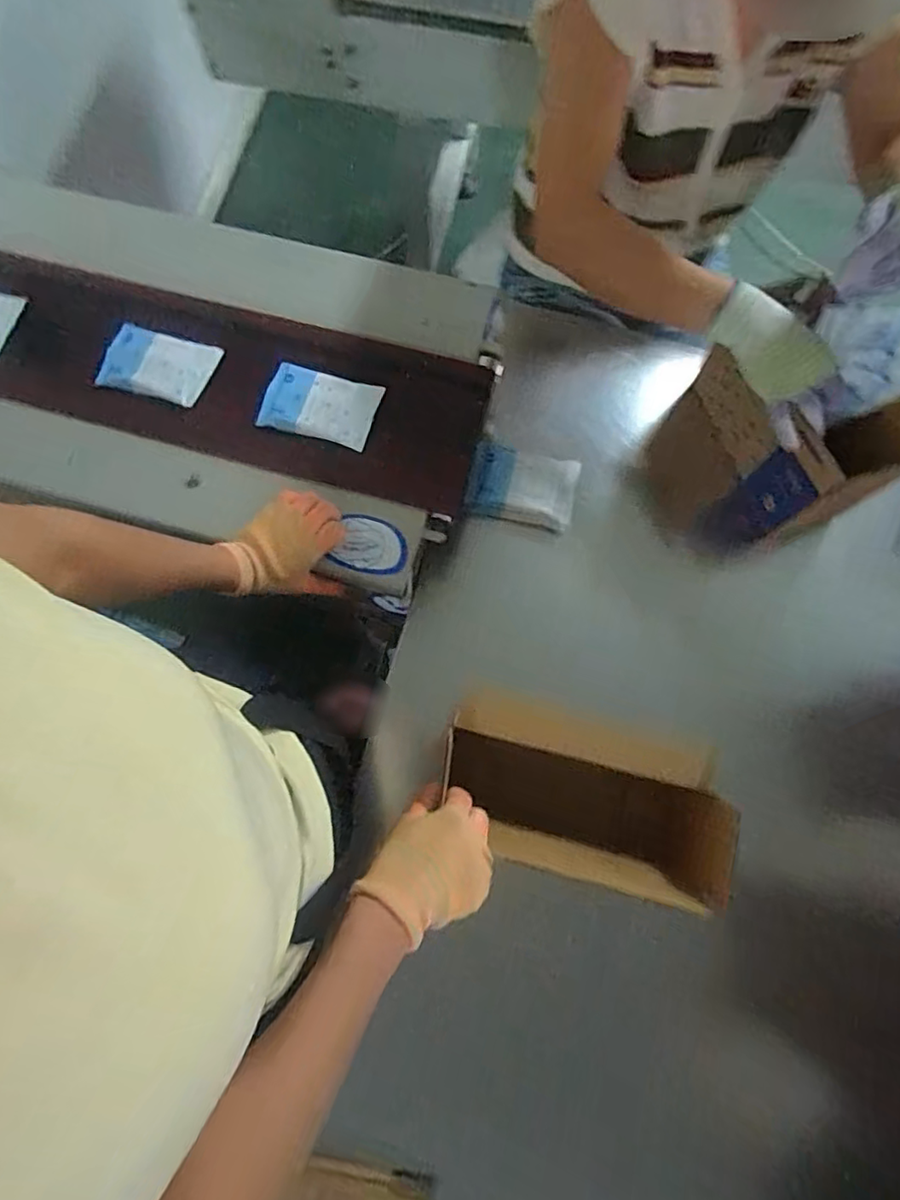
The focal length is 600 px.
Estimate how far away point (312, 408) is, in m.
0.707
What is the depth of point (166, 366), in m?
0.719
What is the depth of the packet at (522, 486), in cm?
76.3
